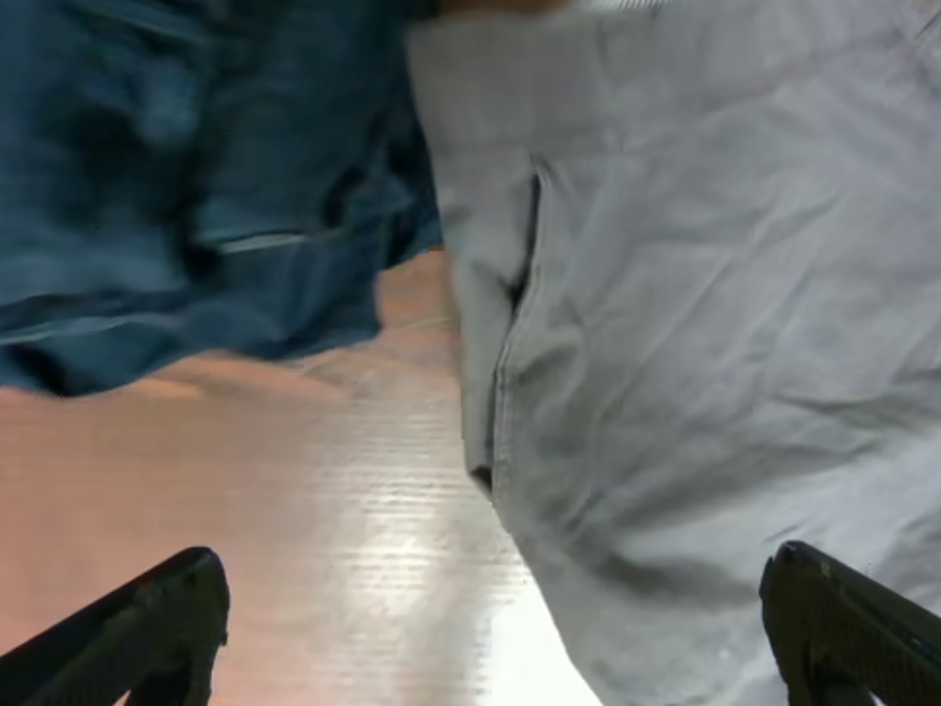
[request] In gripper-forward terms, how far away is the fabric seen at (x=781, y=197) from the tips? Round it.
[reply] 0.19 m
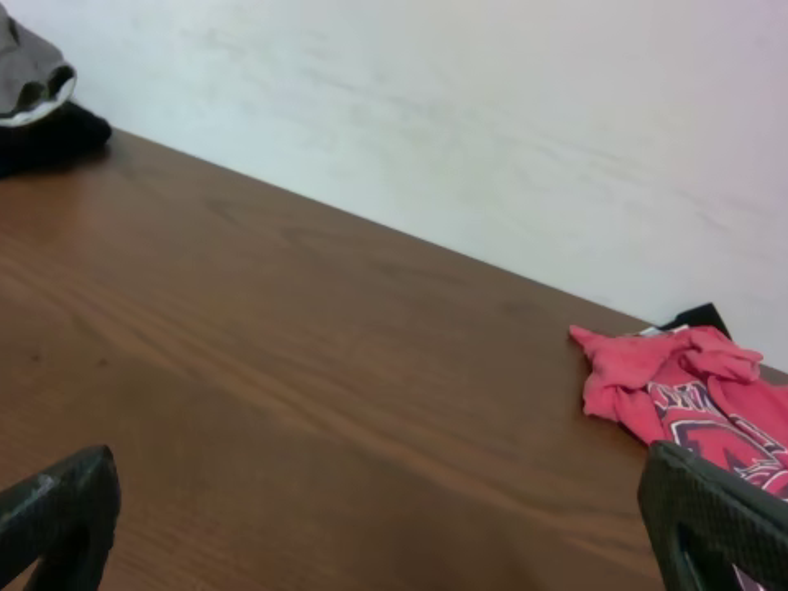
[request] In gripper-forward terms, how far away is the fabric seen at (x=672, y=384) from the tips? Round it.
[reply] 0.31 m
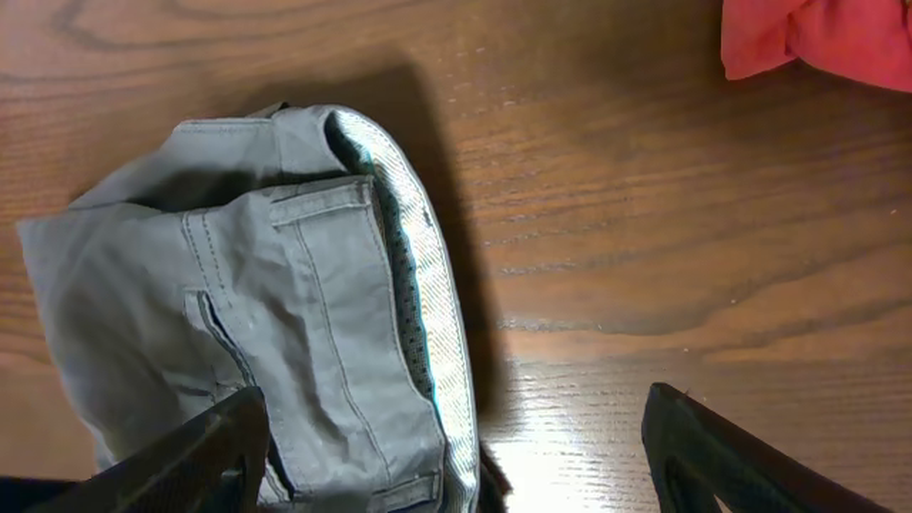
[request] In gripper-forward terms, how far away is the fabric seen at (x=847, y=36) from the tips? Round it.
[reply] 0.13 m
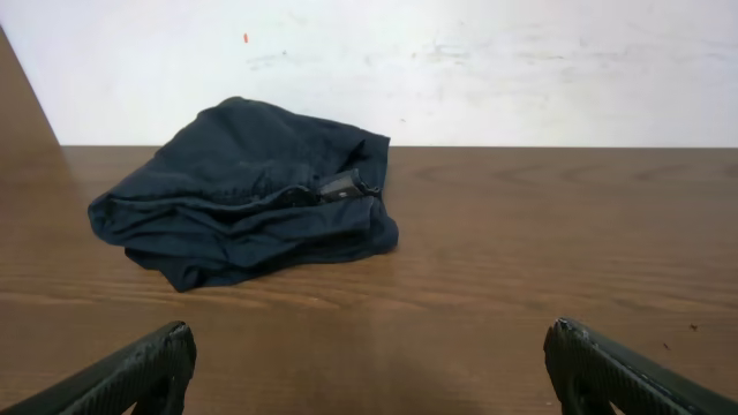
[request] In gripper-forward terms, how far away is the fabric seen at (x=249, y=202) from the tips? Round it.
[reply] 0.21 m
